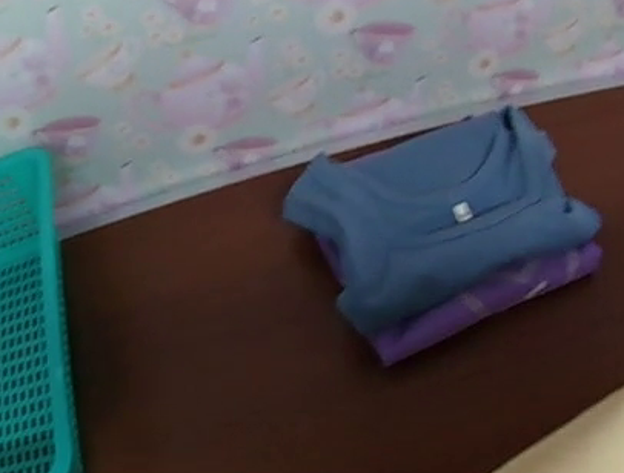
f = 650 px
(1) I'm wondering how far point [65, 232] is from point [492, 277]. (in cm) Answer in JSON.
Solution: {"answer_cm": 42.9}
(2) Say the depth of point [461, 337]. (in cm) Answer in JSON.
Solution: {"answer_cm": 52.8}
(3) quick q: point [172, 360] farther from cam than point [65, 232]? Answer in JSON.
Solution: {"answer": false}
